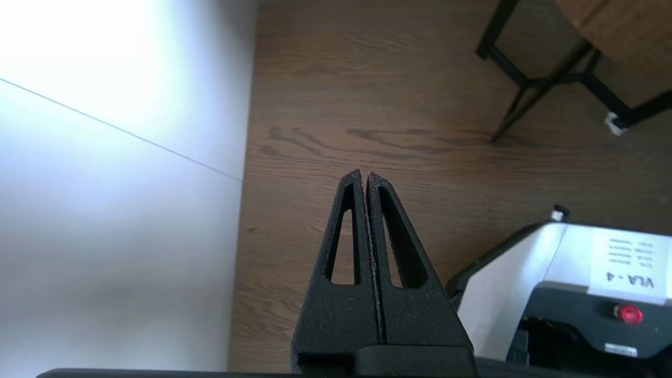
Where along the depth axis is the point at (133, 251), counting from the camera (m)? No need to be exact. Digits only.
0.49
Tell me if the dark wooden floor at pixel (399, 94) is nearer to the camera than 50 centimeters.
No
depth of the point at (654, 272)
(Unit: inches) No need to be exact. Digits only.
19
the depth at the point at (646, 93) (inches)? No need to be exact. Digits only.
29
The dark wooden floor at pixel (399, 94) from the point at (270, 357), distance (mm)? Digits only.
690
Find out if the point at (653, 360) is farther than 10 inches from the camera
Yes
